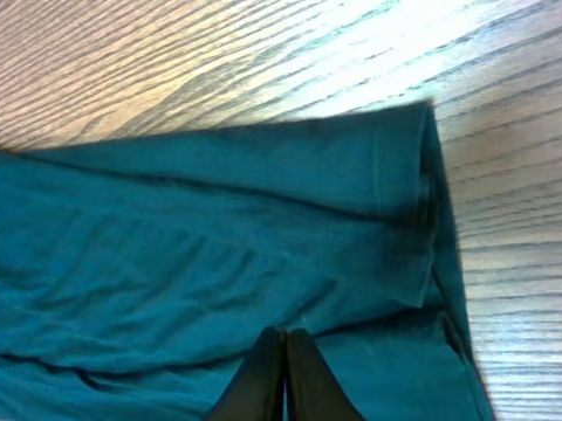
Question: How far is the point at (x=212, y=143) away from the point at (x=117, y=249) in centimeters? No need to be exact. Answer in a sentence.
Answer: I get 12 cm.

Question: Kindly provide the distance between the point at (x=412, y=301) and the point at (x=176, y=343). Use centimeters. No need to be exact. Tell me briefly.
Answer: Roughly 17 cm.

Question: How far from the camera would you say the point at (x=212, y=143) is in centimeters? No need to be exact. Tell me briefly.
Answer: About 22 cm from the camera.

